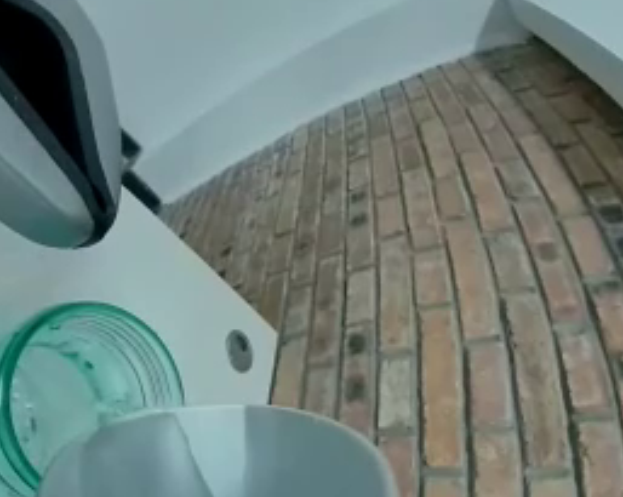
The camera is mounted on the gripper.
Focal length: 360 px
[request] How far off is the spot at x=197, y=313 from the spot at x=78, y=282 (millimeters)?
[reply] 181 millimeters
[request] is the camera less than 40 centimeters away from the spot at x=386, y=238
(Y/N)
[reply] N
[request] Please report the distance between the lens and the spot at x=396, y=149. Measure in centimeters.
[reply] 91.1 centimeters
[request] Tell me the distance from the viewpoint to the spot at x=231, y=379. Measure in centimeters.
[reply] 49.5 centimeters
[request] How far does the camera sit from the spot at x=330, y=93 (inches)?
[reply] 48.7 inches
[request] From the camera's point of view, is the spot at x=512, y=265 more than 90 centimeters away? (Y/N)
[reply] N
